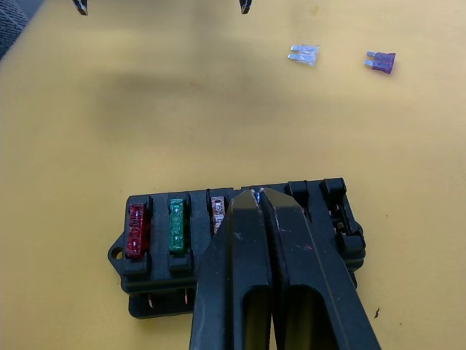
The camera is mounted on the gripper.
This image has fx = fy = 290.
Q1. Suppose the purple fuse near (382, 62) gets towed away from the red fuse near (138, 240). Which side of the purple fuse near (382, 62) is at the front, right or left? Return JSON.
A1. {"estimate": "right"}

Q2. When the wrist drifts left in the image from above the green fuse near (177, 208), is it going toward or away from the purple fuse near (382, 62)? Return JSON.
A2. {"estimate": "away from"}

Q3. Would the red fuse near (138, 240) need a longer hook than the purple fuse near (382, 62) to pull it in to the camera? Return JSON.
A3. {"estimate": "no"}

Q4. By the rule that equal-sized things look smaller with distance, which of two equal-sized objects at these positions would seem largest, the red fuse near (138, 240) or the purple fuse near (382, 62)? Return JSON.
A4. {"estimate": "the red fuse"}

